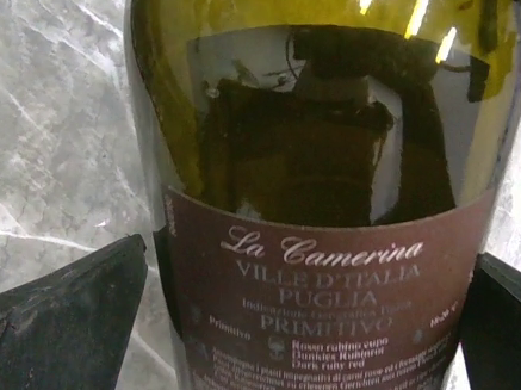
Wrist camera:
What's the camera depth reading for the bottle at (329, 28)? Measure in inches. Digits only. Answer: 2.8
